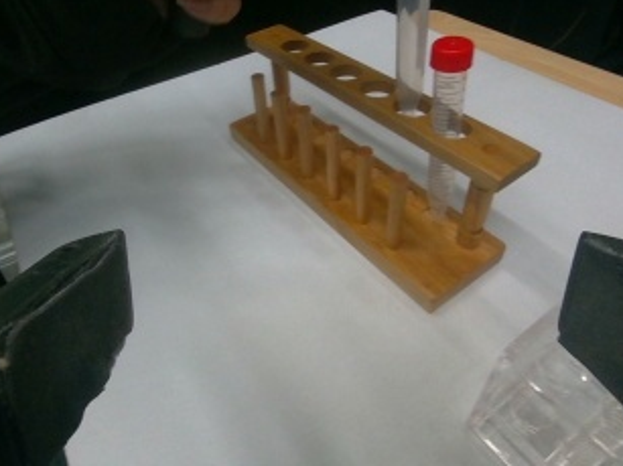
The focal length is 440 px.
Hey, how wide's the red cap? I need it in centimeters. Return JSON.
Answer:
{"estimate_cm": 1.8}
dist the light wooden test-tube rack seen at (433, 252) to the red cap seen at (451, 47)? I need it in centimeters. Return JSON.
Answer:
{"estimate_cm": 12.1}
